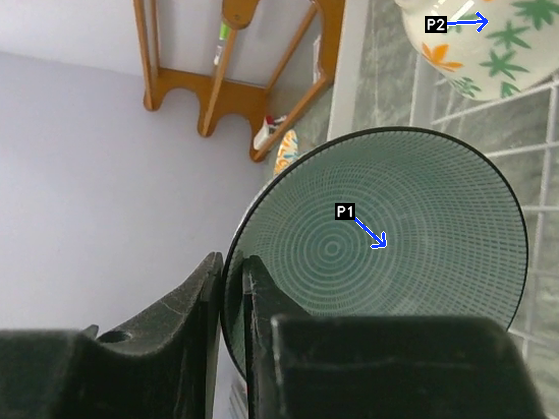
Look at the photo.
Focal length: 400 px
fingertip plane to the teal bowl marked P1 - 12 millimeters.
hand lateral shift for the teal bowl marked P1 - 59 millimeters right.
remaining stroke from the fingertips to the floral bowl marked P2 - 80 millimeters.
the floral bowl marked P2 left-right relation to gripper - Right.
